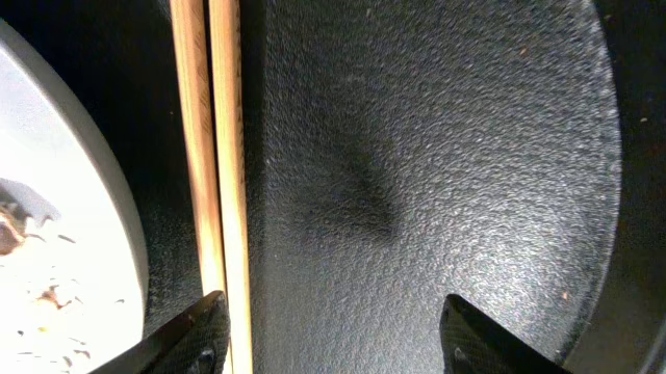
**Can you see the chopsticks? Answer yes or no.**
Yes

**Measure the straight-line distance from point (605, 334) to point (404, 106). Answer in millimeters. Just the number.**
111

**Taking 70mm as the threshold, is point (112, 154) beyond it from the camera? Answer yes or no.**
Yes

